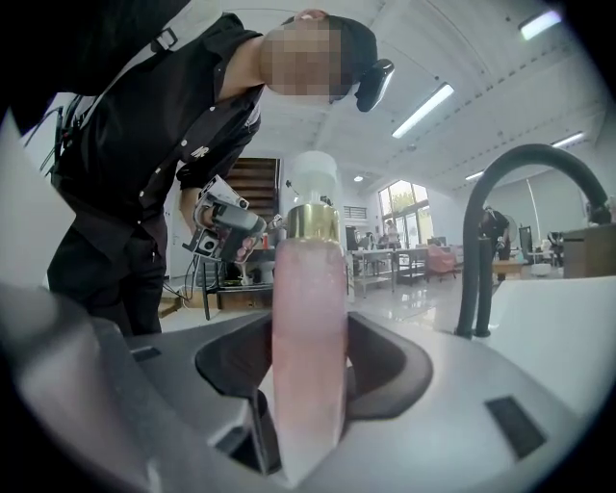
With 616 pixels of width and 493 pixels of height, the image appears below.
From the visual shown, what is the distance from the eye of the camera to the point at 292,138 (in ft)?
7.676

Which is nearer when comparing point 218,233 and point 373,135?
point 218,233

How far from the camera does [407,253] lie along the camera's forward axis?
268.1 centimetres

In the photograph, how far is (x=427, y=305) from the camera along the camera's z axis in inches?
60.40

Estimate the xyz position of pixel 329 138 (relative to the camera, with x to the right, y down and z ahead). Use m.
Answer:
(0.319, -1.981, 2.369)

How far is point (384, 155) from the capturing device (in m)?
2.833

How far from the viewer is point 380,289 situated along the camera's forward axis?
102.26 inches

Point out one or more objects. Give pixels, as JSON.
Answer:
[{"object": "bottle", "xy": [309, 327]}, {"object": "curved black spout", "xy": [537, 156]}]

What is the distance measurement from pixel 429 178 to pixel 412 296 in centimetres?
382.4

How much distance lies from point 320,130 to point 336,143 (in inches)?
23.24

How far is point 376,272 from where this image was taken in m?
2.791

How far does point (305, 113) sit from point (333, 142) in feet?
2.887

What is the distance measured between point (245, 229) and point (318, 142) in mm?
2694

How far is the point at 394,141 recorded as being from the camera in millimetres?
2320

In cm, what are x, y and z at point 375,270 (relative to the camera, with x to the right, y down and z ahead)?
(128.0, 52.2, 279.6)

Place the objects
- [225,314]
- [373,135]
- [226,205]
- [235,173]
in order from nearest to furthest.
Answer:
[226,205]
[225,314]
[373,135]
[235,173]

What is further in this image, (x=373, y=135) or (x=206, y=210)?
(x=373, y=135)

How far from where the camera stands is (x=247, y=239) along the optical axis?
0.231m
